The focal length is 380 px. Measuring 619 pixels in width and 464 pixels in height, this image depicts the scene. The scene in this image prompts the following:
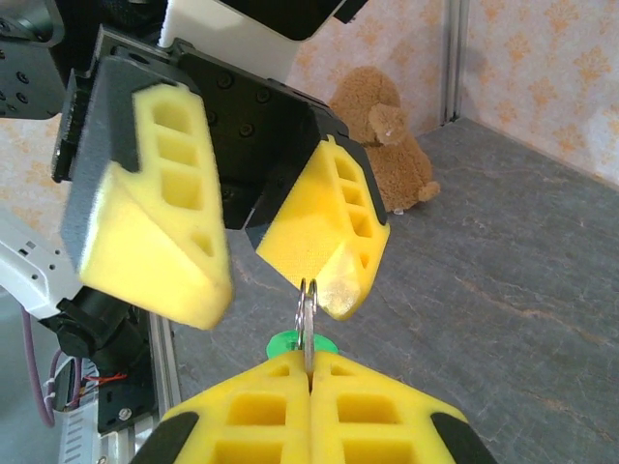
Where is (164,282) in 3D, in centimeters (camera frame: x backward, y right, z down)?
(-8.4, -3.3, 1.2)

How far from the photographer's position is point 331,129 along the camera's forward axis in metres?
0.151

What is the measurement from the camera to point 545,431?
0.364 m

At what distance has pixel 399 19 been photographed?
0.738 meters

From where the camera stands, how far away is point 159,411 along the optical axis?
0.449m

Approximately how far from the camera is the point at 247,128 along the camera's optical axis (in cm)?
14.7

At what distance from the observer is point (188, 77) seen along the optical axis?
119mm

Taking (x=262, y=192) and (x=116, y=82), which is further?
(x=262, y=192)

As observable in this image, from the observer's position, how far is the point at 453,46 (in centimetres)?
79.3

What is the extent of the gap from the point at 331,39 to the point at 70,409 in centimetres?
71.7

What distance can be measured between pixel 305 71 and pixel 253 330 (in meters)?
0.490

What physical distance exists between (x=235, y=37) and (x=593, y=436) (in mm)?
451

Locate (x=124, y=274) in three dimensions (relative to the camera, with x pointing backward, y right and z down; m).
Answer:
(-0.086, -0.043, 0.010)

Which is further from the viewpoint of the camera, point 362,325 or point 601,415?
point 362,325

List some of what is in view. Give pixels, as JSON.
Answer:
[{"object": "keyring", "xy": [308, 307]}]

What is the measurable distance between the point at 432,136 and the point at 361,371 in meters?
0.804

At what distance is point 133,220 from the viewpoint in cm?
8.1

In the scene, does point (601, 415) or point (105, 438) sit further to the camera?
point (105, 438)
